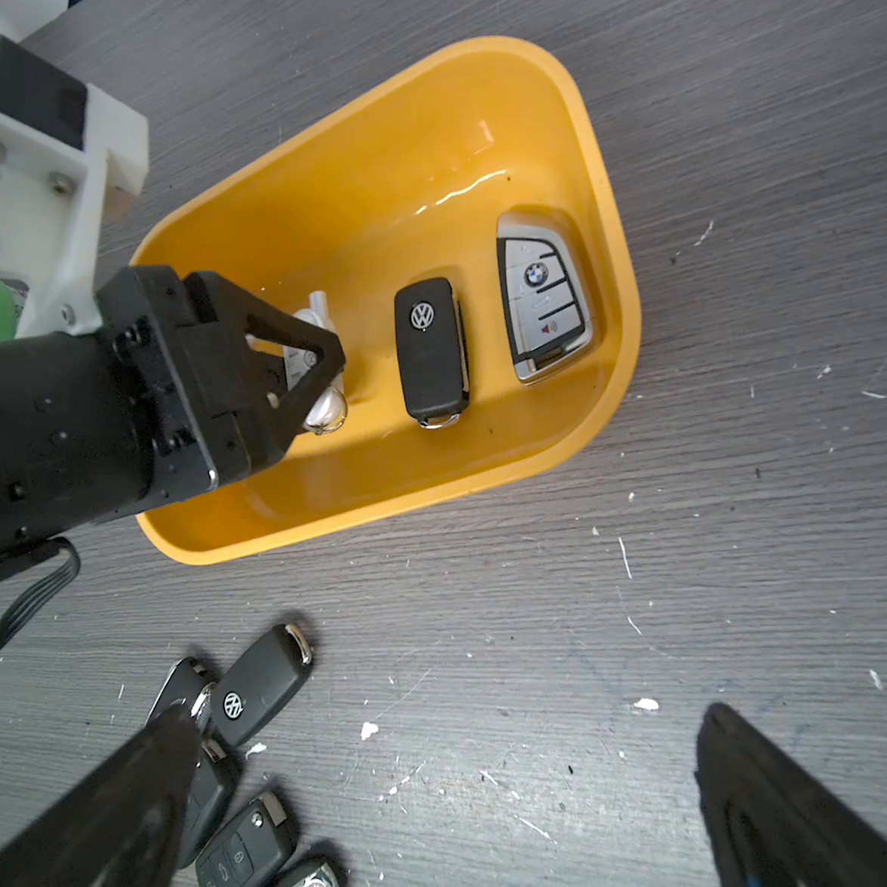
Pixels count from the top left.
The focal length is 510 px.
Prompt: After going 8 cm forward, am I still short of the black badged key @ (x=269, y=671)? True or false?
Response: True.

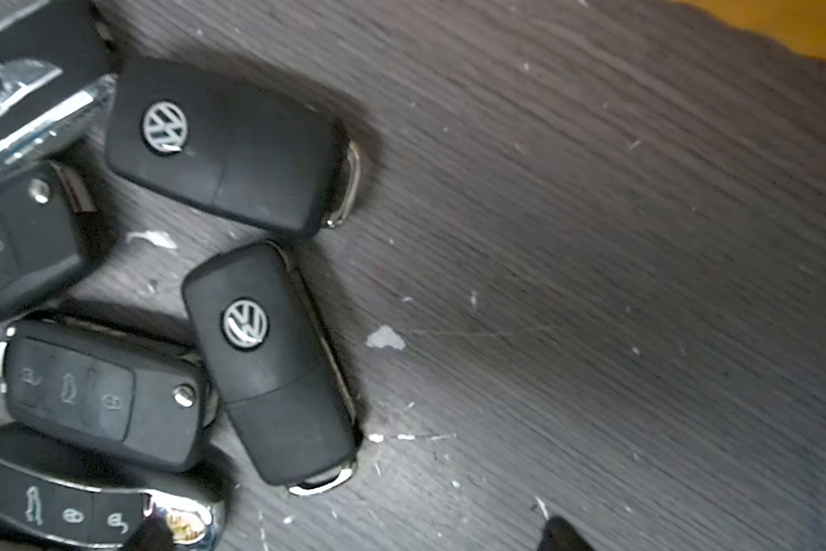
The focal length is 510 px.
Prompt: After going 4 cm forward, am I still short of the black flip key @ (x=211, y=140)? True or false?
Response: True.

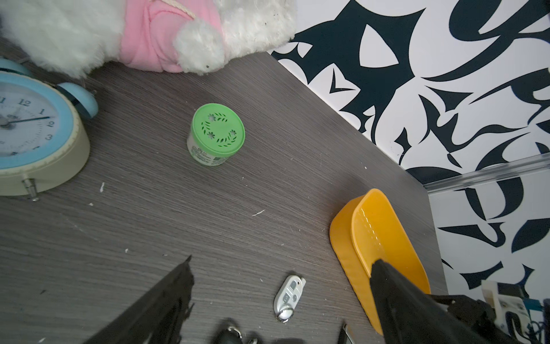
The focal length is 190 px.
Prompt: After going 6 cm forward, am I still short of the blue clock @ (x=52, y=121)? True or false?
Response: True.

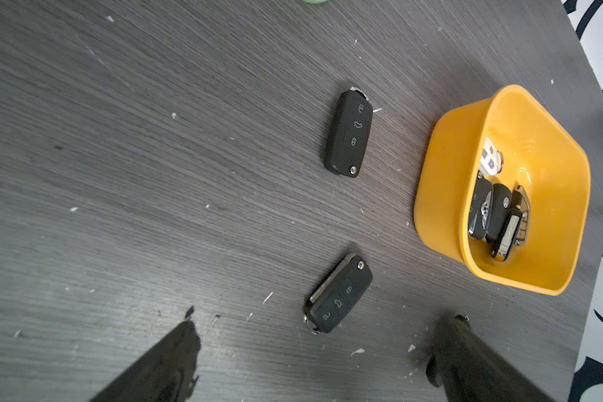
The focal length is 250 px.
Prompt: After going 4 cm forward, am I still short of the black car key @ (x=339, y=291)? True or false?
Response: True.

